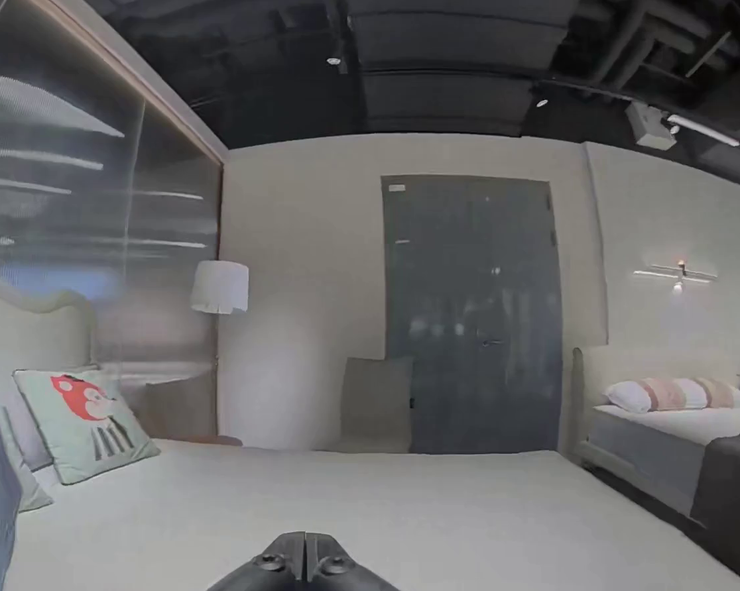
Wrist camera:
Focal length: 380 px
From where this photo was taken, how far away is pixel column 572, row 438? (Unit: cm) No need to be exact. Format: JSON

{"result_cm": 265}

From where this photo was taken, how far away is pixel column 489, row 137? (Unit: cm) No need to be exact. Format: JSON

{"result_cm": 315}

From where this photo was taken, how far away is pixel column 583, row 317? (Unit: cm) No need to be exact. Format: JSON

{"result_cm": 287}

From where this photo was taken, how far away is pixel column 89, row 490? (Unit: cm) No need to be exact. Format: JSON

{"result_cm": 69}

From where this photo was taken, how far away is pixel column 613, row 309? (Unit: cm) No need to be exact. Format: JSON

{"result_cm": 283}

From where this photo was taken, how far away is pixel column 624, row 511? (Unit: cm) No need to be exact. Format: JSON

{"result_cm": 66}

